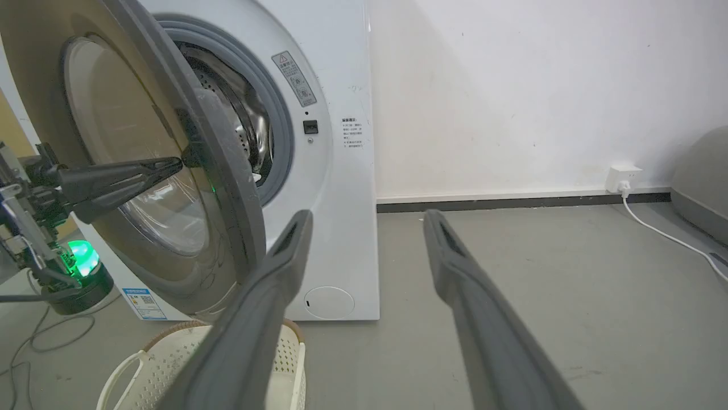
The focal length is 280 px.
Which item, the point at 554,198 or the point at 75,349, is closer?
the point at 75,349

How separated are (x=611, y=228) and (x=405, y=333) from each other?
82.1cm

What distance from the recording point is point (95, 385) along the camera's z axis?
0.58 m

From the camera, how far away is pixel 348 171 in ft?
1.53

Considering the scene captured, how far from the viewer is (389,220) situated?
1.06m

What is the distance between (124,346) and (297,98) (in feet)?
2.45

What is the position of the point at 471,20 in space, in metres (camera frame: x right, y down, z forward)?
(0.313, -0.526, 0.783)

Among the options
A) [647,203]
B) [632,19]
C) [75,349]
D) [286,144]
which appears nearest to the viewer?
[286,144]

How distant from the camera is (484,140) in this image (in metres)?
0.95

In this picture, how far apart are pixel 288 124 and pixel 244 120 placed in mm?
81

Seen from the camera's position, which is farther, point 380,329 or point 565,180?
point 565,180

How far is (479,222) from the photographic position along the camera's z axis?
3.315 feet

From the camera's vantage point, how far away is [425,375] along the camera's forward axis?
1.854ft

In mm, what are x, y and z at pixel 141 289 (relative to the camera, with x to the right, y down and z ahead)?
(-511, 198, 628)

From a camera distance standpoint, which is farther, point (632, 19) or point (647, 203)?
point (647, 203)

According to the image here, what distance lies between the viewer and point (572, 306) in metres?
0.68

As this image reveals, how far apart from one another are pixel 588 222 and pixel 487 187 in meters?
0.36

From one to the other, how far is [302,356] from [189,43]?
19.87 inches

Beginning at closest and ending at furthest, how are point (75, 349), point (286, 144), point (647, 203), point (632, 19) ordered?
point (286, 144), point (75, 349), point (632, 19), point (647, 203)

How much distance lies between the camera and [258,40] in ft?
1.28

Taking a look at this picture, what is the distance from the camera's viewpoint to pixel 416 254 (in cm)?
88.7

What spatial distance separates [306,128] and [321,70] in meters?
0.10

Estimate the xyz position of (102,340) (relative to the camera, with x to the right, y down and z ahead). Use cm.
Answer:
(-66.5, 35.0, 67.8)
